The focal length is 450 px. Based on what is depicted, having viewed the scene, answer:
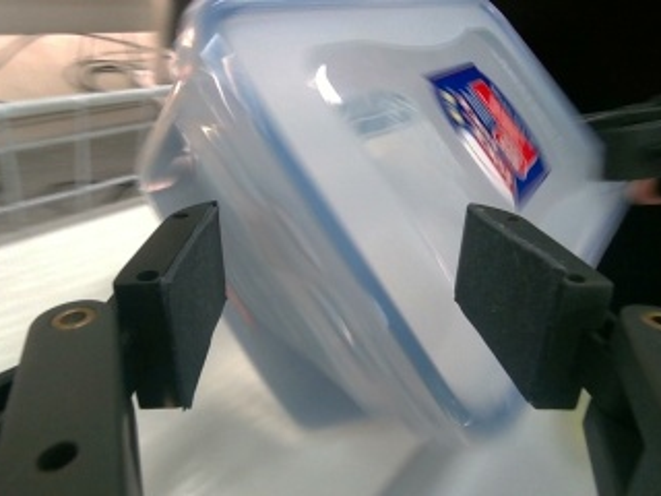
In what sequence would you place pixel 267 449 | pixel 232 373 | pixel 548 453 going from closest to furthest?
pixel 267 449 → pixel 232 373 → pixel 548 453

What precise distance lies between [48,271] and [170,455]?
20.1 centimetres

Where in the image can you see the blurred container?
[370, 176]

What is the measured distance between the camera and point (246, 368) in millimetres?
360

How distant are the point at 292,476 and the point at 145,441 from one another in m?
0.104

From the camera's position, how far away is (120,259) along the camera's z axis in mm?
413

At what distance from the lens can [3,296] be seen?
34.9 centimetres

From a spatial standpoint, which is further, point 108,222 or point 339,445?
point 108,222

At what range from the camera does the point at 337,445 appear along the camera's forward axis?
0.340 meters

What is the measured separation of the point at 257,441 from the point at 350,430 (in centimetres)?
7.6

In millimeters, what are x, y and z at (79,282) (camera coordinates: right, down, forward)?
(-220, 30, 382)

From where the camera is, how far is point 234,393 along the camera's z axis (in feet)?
1.121

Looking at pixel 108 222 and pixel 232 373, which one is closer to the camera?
pixel 232 373

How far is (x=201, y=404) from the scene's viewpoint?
12.90 inches

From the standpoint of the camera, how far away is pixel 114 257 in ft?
1.353

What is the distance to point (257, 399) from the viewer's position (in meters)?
0.344

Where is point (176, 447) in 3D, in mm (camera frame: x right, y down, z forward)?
(-105, 136, 301)
